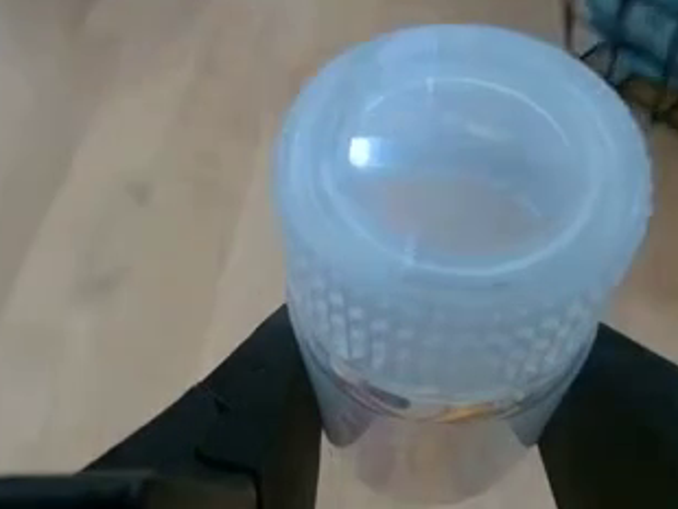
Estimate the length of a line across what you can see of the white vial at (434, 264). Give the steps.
Actual size ≈ 3.0 cm
Endpoints: (285, 264), (628, 264)
Size in pixels = 628 − 285 = 343 px
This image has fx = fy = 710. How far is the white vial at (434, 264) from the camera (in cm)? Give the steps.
Distance from the camera = focal length × actual size / size in pixels = 710 × 3.0 / 343 = 6.2 cm
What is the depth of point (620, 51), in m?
0.319
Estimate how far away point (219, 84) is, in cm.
37.5
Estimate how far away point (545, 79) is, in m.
0.065
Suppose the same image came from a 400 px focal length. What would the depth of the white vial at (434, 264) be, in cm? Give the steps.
Distance from the camera = focal length × actual size / size in pixels = 400 × 3.0 / 343 = 3.5 cm
